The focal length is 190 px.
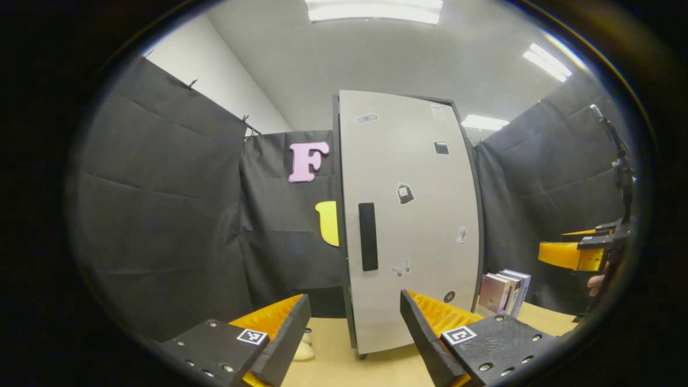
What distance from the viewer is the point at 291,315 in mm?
88

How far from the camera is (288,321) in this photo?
0.266 feet

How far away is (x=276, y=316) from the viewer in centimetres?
8.3

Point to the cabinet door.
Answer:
[412, 218]

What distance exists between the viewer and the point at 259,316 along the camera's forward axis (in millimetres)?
79
